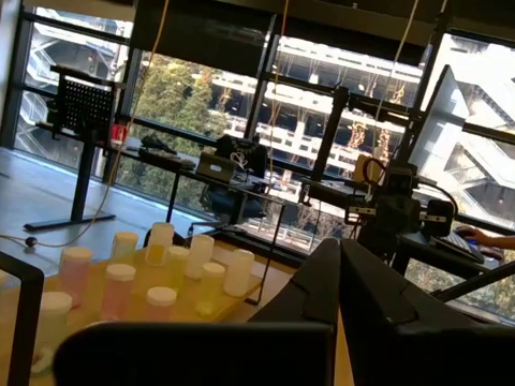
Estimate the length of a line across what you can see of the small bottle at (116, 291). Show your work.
Actual size ≈ 2.5 cm
Endpoints: (104, 290), (129, 294)
Apparent size = √((129 − 104)² + (294 − 290)²) = 25 px
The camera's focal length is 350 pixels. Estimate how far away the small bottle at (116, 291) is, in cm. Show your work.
Distance = focal length × actual size ÷ apparent size = 350 × 2.5 ÷ 25 = 35.0 cm
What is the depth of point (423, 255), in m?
1.174
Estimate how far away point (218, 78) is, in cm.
340.8
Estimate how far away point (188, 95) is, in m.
3.492
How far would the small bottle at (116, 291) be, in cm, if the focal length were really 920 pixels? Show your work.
Distance = focal length × actual size ÷ apparent size = 920 × 2.5 ÷ 25 = 92.0 cm
